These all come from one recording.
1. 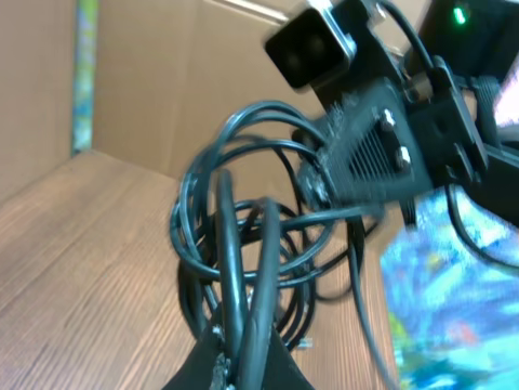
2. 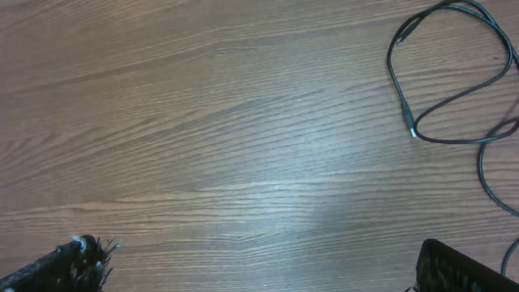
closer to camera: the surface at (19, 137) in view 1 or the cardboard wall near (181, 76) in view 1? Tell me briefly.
The surface at (19, 137) in view 1, it seems.
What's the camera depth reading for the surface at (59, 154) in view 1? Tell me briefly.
I'd estimate 805mm.
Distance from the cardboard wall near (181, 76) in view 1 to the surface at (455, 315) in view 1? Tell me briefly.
Close to 947mm.
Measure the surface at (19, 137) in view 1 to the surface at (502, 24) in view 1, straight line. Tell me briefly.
approx 746mm
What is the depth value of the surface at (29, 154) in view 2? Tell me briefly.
542mm.
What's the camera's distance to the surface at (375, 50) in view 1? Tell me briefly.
Roughly 211mm.
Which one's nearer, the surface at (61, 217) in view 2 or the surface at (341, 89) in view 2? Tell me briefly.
Should be the surface at (341, 89) in view 2.
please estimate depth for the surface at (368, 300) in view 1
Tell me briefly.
Close to 754mm.
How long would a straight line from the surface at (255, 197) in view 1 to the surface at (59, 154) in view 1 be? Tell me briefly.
Around 476mm.
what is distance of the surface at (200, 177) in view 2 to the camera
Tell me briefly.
Its depth is about 475mm.
